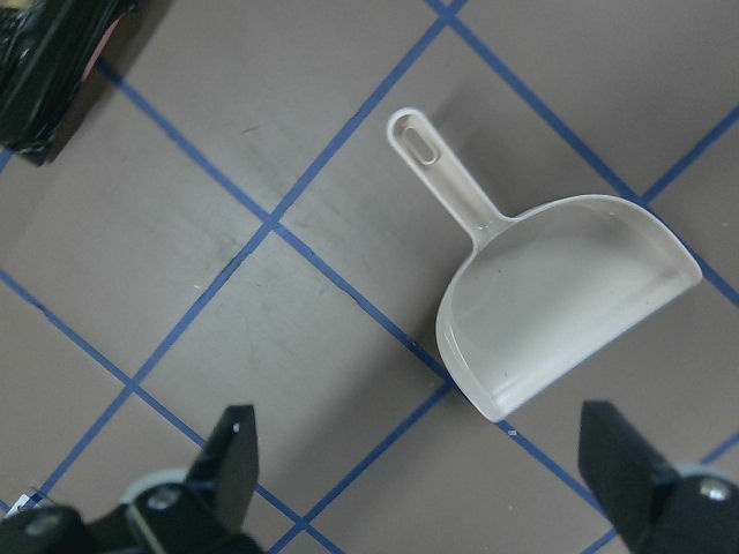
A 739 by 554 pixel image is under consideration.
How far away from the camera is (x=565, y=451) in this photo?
0.54 m

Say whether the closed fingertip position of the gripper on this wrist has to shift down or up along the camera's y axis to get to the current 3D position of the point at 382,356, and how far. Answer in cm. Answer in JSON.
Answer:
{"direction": "down", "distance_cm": 4.1}

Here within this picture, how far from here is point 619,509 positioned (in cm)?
11.9

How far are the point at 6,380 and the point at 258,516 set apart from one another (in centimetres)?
31.2

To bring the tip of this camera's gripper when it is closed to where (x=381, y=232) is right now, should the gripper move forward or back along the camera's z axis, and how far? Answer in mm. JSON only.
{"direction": "forward", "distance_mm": 350}

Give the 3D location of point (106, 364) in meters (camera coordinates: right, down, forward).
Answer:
(-0.287, 0.093, 0.569)

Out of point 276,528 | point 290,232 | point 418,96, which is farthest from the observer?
point 276,528

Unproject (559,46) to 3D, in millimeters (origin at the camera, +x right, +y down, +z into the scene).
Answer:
(153, -194, 457)

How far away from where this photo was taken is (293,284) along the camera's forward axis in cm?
52.9

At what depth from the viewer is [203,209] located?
20.47 inches

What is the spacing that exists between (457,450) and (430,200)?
0.846 feet

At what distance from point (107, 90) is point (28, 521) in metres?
0.50

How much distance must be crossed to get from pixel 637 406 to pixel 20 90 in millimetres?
616

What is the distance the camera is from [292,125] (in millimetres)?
493

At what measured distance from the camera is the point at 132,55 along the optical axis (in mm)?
492

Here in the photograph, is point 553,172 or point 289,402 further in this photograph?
point 289,402

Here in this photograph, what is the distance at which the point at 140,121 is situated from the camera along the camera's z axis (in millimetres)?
506

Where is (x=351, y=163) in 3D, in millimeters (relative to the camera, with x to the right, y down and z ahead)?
(-25, -103, 497)

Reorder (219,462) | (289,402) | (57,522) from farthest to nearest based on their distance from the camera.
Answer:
(289,402)
(219,462)
(57,522)

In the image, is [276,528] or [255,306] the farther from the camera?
[276,528]

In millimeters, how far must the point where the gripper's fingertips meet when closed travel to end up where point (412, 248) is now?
358

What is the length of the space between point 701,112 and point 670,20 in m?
0.08

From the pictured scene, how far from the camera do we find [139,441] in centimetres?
58.7

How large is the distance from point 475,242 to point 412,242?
58 millimetres

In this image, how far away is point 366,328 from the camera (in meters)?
0.53

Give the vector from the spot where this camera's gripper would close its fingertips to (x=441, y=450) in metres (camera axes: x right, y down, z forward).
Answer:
(0.053, 0.142, 0.397)
